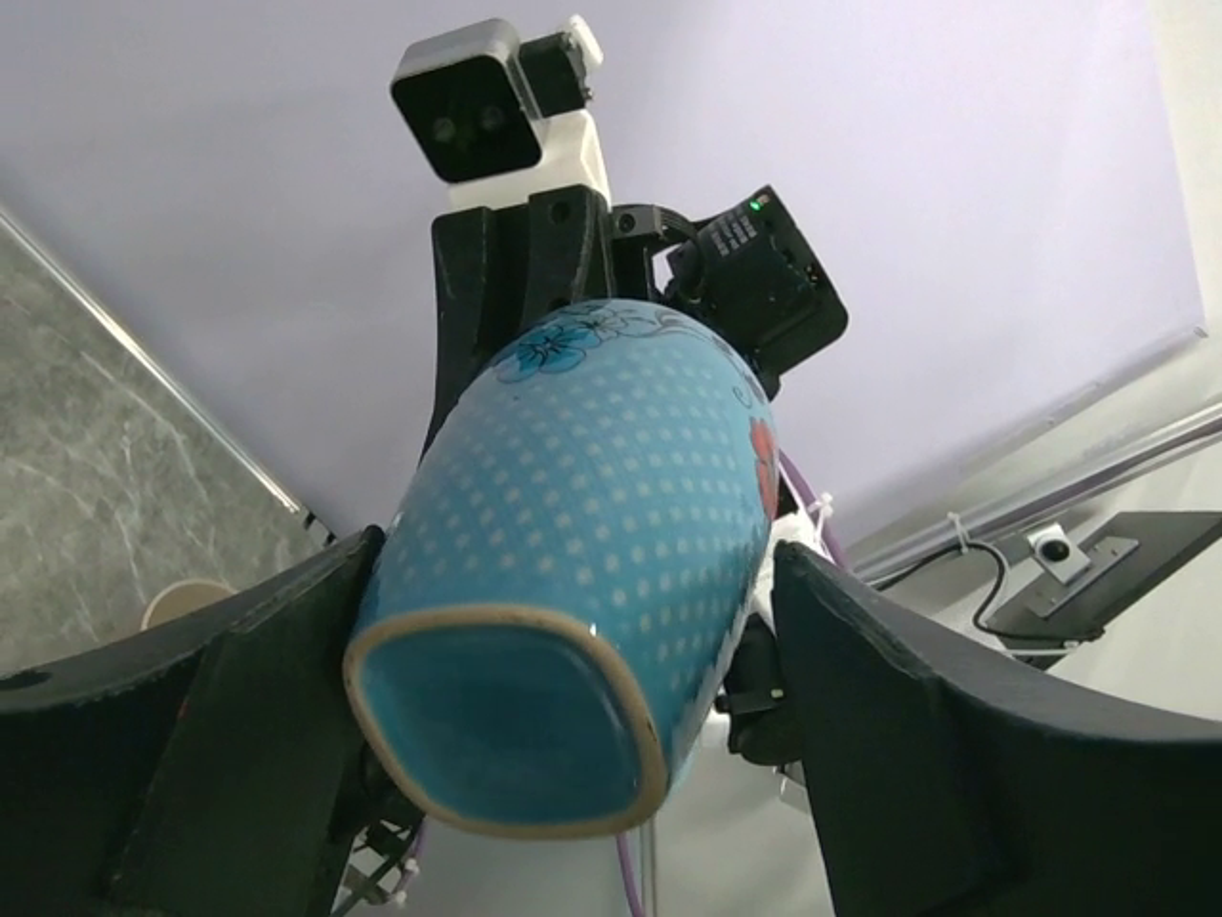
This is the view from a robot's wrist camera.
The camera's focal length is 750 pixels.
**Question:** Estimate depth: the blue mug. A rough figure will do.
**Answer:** 11cm

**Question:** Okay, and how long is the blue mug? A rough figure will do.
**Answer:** 11cm

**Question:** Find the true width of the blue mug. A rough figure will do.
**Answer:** 7cm

